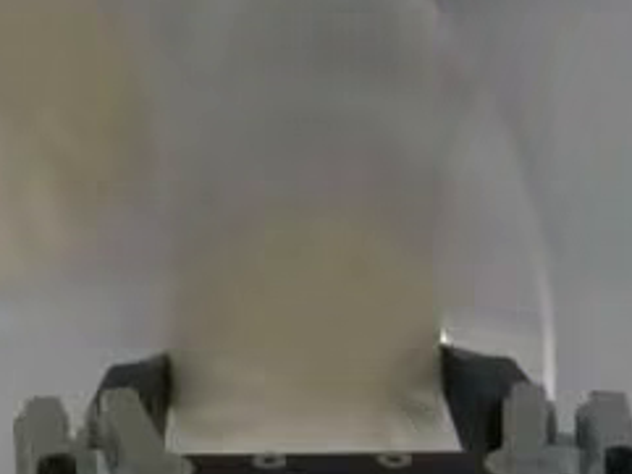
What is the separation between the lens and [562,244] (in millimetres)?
292

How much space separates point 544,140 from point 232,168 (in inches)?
4.09

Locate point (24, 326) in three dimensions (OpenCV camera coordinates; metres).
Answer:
(-0.083, 0.025, 0.244)

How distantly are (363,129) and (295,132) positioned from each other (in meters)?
0.021

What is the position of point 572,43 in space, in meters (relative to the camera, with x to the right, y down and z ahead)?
(0.085, -0.064, 0.286)

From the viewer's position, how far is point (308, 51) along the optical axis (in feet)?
0.809

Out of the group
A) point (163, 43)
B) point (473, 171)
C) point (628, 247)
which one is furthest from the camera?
point (628, 247)

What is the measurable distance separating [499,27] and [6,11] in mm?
152

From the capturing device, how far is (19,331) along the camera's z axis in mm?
244

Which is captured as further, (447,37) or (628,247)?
(628,247)

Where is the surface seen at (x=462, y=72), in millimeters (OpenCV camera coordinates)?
(43, -49, 253)

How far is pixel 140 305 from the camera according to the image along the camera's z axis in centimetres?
26.2

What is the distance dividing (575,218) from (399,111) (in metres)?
0.079

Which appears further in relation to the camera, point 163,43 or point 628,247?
point 628,247

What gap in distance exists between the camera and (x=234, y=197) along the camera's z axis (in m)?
0.264

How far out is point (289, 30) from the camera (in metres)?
0.242

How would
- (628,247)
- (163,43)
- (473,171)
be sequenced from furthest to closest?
1. (628,247)
2. (473,171)
3. (163,43)

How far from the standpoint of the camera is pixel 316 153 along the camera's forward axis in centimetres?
26.5

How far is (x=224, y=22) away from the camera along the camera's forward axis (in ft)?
0.768

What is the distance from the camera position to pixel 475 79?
0.276 m

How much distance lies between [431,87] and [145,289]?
0.104 meters

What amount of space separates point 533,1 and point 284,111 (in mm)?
92
